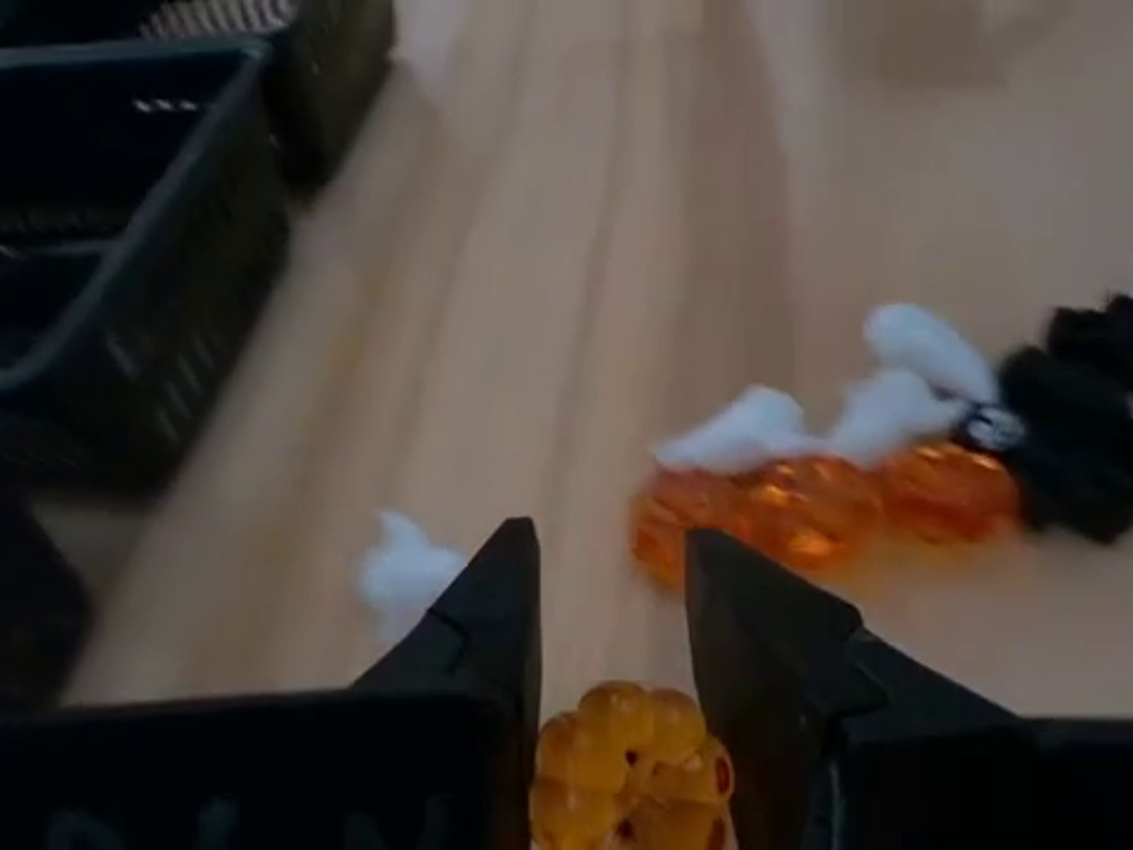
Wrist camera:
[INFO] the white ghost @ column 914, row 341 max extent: 27 millimetres.
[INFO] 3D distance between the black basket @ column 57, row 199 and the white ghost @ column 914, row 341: 250 millimetres.
